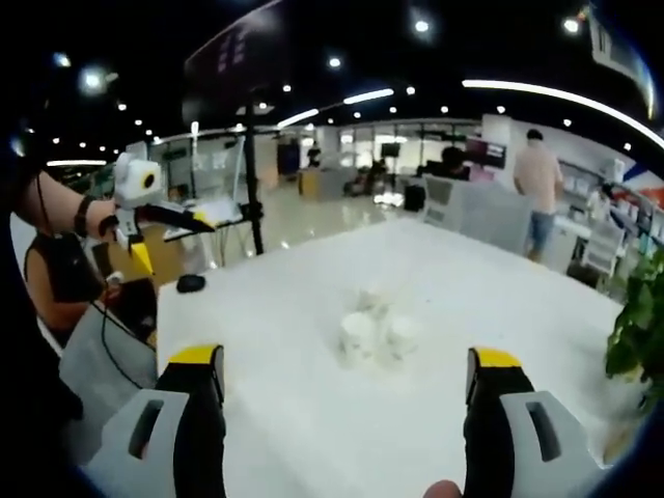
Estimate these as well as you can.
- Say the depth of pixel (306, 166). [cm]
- Around 520.7 centimetres.
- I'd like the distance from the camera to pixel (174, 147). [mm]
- It's 3881 millimetres away.
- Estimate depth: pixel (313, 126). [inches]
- It's 195.8 inches away.
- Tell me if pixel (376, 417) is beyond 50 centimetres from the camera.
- no
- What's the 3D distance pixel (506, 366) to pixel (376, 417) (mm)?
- They're about 255 millimetres apart.
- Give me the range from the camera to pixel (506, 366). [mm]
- About 68 millimetres from the camera.
